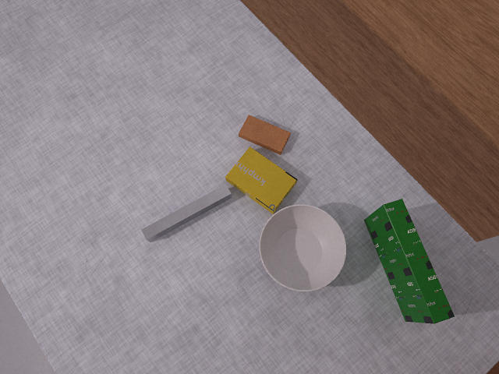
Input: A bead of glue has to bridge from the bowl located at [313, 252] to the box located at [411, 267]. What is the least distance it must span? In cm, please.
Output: approximately 4.8 cm
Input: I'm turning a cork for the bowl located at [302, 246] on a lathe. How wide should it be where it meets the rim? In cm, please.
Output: approximately 11.1 cm
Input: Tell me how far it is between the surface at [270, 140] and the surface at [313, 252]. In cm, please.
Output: approximately 17.7 cm
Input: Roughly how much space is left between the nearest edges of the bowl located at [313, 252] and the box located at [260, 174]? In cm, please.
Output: approximately 1.5 cm
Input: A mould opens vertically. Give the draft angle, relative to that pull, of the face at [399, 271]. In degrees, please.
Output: approximately 0°
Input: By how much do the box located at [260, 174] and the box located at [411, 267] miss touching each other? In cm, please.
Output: approximately 11.2 cm
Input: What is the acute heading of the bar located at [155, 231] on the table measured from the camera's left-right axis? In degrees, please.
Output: approximately 30°
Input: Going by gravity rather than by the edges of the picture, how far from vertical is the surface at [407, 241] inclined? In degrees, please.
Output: approximately 90°
